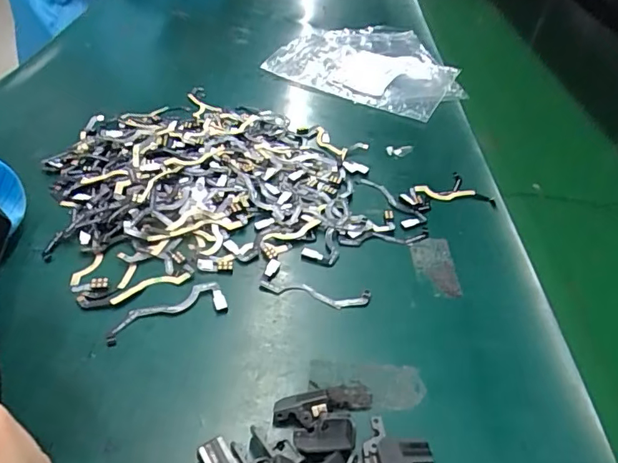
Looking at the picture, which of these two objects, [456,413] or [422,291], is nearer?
[456,413]

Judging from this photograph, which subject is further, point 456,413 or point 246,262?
point 246,262

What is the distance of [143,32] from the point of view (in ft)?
2.60

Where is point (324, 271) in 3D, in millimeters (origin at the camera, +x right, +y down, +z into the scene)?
(8, 20, 254)

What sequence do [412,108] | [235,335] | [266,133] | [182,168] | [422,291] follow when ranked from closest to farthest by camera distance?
[235,335], [422,291], [182,168], [266,133], [412,108]

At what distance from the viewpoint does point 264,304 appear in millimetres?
233

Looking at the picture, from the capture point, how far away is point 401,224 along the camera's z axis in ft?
0.93

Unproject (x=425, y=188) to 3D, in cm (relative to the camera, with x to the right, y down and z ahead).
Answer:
(7.3, -2.7, 30.9)

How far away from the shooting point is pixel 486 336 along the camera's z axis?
227mm

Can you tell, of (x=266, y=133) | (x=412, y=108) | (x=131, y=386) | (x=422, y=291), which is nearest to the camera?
(x=131, y=386)

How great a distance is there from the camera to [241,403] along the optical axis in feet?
0.63

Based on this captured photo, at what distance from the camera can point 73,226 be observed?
25.6 cm

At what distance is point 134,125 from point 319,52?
207 millimetres

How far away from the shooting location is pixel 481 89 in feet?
2.86

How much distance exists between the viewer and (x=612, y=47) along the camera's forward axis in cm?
92.8

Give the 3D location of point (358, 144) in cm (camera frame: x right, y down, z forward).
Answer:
(3.5, -6.1, 34.5)

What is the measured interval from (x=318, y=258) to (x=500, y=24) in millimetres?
609

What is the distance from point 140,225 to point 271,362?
0.11 meters

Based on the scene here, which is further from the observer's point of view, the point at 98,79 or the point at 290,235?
the point at 98,79

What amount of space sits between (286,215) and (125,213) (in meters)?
0.09

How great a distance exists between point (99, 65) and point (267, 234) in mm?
773

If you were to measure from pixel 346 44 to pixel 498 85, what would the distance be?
1.556 feet

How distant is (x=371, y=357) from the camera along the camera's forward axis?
0.707 ft
